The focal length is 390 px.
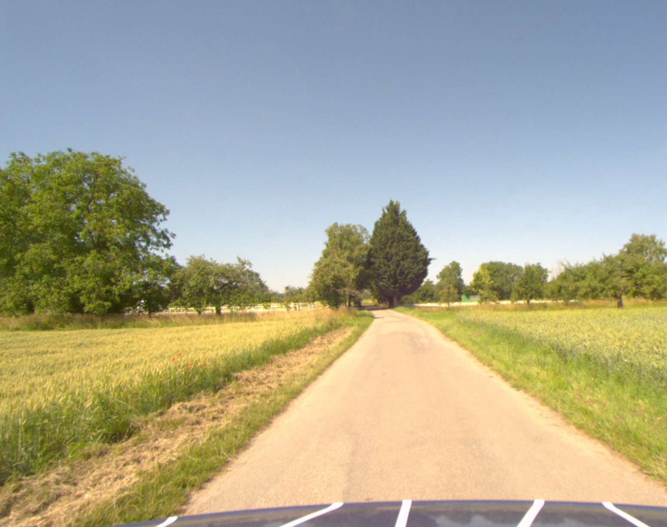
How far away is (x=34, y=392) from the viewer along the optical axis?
677 cm

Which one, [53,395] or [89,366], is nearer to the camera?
[53,395]

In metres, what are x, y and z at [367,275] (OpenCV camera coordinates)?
(6.53, 2.26, 69.25)

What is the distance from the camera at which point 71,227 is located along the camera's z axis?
4021 centimetres

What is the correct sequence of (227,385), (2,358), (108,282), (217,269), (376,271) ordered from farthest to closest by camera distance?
1. (376,271)
2. (108,282)
3. (217,269)
4. (2,358)
5. (227,385)

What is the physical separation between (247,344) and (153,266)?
84.0ft

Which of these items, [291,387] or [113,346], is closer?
[291,387]

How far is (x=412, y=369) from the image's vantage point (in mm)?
9147

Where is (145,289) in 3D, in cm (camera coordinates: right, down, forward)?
(-1711, 267, 4103)

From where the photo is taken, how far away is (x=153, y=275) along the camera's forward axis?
114 ft

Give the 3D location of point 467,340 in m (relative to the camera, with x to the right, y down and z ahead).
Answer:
(4.85, 2.75, 13.23)

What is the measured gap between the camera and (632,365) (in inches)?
215

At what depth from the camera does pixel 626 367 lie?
5702 mm

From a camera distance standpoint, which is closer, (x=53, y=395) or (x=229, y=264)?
(x=53, y=395)

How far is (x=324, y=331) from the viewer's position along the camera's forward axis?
18135 millimetres

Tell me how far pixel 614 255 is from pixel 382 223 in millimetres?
40017

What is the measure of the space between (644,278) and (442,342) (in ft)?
79.2

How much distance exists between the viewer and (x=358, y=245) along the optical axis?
208ft

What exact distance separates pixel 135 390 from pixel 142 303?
38491 millimetres

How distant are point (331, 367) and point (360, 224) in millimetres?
58325

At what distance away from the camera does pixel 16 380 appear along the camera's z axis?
8430 mm

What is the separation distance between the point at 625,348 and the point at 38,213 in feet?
126

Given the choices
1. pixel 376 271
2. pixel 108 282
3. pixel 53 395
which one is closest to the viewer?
pixel 53 395
